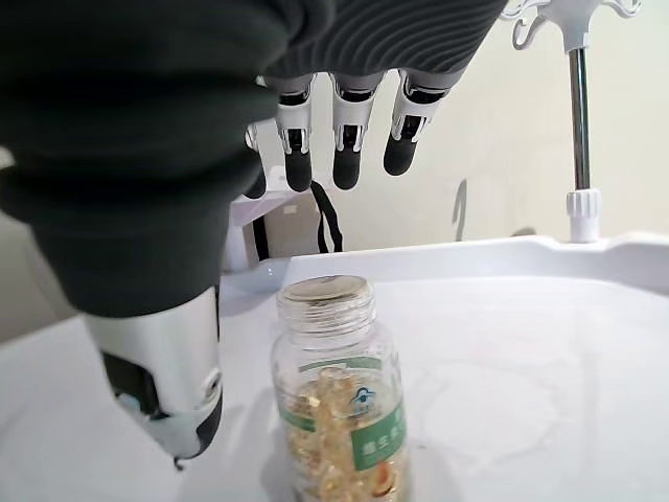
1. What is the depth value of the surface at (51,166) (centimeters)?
4.3 centimeters
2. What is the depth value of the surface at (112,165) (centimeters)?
4.3 centimeters
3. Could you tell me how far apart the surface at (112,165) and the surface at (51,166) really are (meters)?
0.008 meters
